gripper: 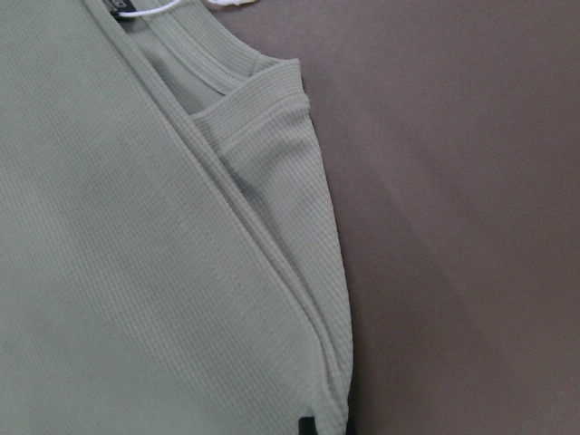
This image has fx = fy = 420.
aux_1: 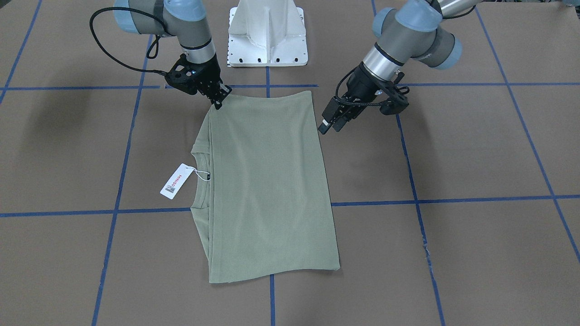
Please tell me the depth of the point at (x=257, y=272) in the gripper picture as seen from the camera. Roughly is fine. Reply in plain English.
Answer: It's about 18 cm away.
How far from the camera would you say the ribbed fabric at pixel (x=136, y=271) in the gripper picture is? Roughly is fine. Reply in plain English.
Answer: Depth: 18 cm.
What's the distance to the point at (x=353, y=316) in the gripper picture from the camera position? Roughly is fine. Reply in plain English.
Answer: Around 18 cm.
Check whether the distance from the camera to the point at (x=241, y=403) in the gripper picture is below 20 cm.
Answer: yes
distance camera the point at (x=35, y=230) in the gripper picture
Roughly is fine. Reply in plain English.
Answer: Its depth is about 20 cm.
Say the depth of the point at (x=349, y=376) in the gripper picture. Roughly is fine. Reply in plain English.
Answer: Its depth is about 17 cm.
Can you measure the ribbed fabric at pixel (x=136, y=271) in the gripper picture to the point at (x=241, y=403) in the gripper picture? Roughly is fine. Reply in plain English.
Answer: Around 7 cm, point to point.
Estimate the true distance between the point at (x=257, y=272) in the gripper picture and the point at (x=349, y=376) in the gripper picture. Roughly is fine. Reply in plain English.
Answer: 6 cm
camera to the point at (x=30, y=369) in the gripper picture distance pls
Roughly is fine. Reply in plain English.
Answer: Close to 19 cm.
